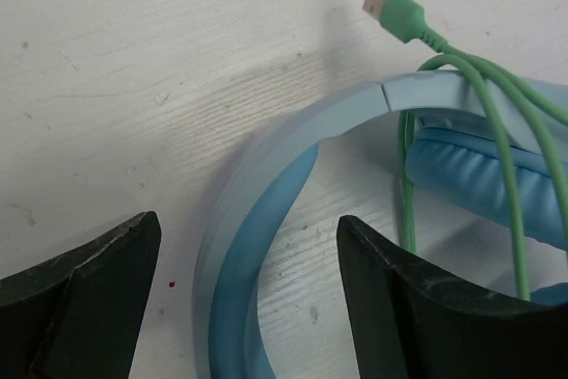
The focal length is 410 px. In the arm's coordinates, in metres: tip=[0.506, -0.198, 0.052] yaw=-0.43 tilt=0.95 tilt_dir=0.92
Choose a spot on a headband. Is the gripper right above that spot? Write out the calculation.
Headband: pixel (238, 268)
Where the gripper would land: (246, 224)
Offset right in the image ≈ -0.006 m
Offset up in the image ≈ -0.013 m
Image right, in the arm's axes = (cos(yaw), sin(yaw)) = (cos(-0.43), sin(-0.43)) = (0.909, -0.417)
Image up, in the arm's axes = (-sin(yaw), cos(yaw)) = (0.417, 0.909)
Move = offset right × image right + offset up × image up = -0.006 × (0.909, -0.417) + (-0.013) × (0.417, 0.909) = (-0.011, -0.009) m
Goal = tip + move = (0.506, -0.198) + (-0.011, -0.009) = (0.495, -0.207) m
Length of the move = √((-0.011)² + (-0.009)²) = 0.014 m
Lined up (within 0.02 m)? 0.014 < 0.02, so yes
